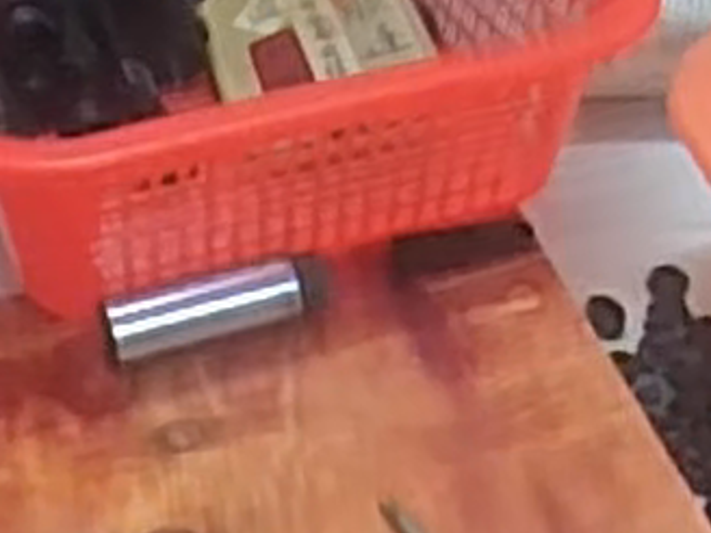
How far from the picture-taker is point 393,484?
0.53m

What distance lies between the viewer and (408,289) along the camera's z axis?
587 mm

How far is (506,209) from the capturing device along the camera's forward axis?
23.71 inches

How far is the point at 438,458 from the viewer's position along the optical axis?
1.750 ft

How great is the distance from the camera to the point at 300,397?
1.804ft

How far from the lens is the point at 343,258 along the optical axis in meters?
0.60

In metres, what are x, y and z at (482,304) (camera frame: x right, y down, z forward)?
(0.042, 0.012, 0.579)

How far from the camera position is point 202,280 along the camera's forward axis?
554mm

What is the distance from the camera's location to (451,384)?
0.55 meters

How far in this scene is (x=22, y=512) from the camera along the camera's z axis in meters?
0.51
